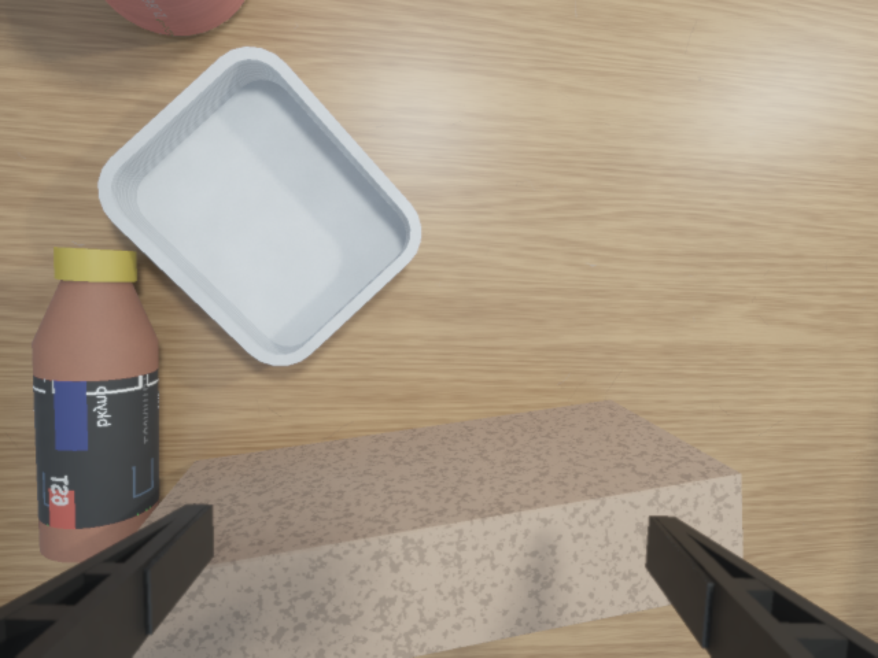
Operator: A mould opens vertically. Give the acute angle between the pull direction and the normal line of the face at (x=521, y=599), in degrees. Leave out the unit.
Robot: 0
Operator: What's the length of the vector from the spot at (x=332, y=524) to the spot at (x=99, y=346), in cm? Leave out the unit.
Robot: 12
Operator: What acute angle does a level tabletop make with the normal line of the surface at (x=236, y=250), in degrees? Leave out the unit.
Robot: 90
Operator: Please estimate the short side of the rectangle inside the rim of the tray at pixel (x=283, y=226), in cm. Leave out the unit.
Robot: 9
